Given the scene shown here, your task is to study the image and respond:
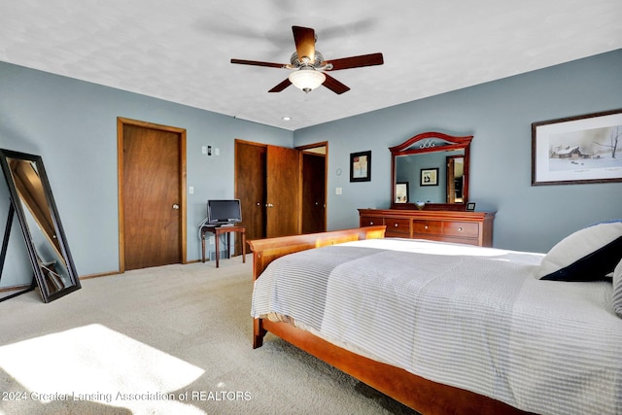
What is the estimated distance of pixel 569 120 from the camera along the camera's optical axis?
2926mm

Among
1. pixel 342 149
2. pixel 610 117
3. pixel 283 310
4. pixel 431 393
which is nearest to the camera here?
pixel 431 393

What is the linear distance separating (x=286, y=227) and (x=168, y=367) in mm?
4050

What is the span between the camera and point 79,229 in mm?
3512

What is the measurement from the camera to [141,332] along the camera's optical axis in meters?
2.15

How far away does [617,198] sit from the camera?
8.92 feet

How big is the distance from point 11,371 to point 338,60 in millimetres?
2957

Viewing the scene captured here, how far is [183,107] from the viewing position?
14.3 feet

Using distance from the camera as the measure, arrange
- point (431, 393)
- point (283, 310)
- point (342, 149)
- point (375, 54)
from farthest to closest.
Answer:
1. point (342, 149)
2. point (375, 54)
3. point (283, 310)
4. point (431, 393)

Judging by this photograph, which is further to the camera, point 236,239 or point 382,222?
point 236,239

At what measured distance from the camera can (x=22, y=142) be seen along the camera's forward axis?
3148mm

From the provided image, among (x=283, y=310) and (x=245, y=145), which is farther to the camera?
(x=245, y=145)

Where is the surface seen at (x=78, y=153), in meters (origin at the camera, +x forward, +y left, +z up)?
(3.48, 2.87, 0.67)

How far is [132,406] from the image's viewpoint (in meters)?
1.40

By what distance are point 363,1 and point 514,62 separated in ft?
6.43

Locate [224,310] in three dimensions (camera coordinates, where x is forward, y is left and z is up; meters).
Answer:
(2.59, 0.79, -0.95)

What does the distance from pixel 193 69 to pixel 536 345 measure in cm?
360

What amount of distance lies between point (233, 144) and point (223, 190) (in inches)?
32.8

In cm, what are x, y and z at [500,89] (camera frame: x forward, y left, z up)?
(336, -225, 140)

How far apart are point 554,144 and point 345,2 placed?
2673 millimetres

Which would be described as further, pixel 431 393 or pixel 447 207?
pixel 447 207

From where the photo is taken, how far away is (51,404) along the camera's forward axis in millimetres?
1401

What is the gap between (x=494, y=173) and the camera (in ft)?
11.4
